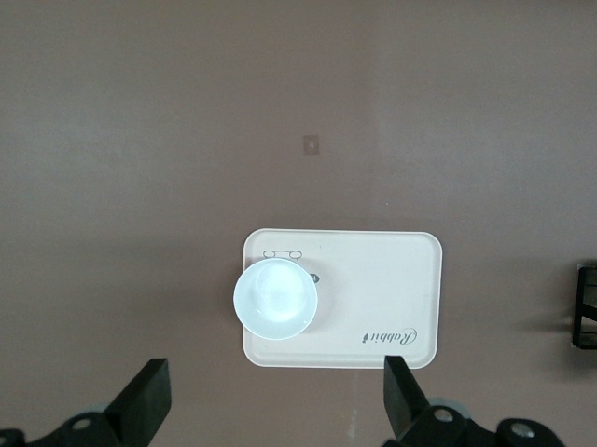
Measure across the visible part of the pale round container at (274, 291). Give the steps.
Physical size: about 12.0 cm
Edge pixels: (233, 298), (317, 298)
Size in pixels = 317 - 233 = 84 px
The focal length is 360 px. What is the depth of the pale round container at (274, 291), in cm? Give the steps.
Depth = focal length * physical size / size in pixels = 360 * 12.0 / 84 = 51.4 cm
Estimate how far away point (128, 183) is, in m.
0.553
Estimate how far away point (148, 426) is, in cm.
12.9
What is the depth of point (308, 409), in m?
0.586
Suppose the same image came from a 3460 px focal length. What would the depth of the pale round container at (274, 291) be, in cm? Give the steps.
Depth = focal length * physical size / size in pixels = 3460 * 12.0 / 84 = 494.3 cm
